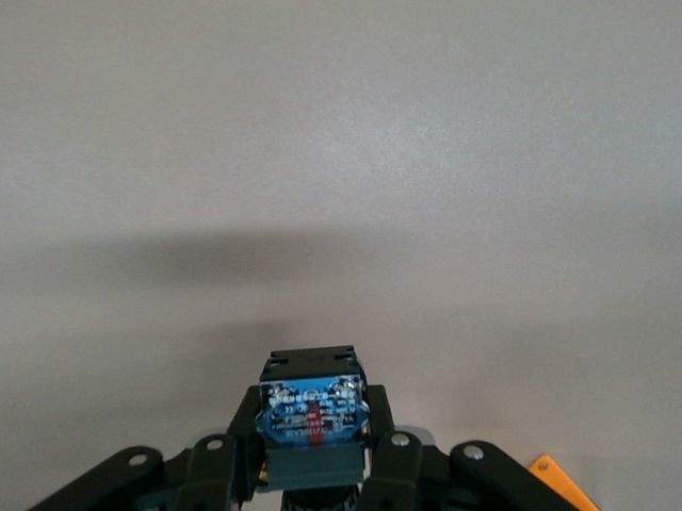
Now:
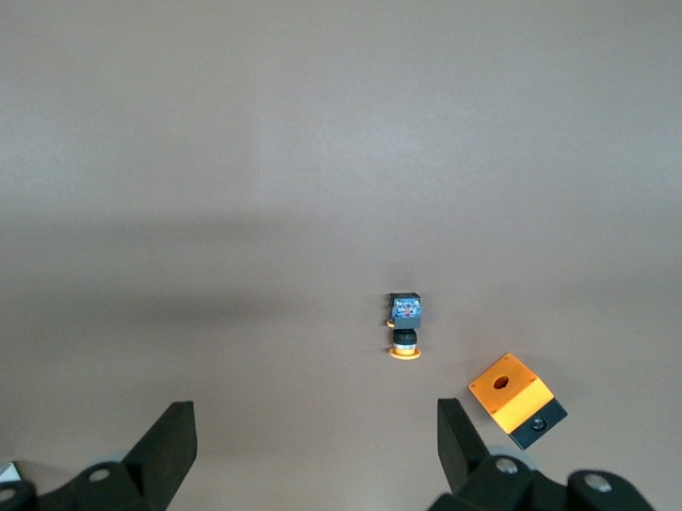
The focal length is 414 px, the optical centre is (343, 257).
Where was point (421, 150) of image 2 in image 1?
[318, 39]
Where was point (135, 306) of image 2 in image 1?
out of view
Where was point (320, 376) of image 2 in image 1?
out of view
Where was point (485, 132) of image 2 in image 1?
out of view
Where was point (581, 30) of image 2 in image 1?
out of view
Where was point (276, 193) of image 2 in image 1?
[12, 147]
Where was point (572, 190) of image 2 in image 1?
[653, 111]
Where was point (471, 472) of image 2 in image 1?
on the gripper
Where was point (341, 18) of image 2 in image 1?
out of view
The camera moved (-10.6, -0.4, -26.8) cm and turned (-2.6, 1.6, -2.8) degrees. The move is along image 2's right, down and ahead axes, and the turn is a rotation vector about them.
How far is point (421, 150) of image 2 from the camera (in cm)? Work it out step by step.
Match in image 1: (318, 39)
Lens distortion: small
Without the rotation = (318, 39) rotated by (2.6, -1.6, 2.8) degrees = (317, 13)
Parallax in y = 13 - 150 = -137 px
Pixels from centre = 13 - 257 = -244 px
Depth = (focal length * move down - pixels from centre * move ahead) / parallax = (414 * (-0.4) - (-244) * (-26.8)) / (-137) = (-165.6 - 6539.2) / (-137) = -6704.8 / (-137) = 48.9 cm
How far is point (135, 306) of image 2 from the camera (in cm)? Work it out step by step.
Match in image 1: out of view, so can't triangulate
Estimated depth ~ 49.5 cm
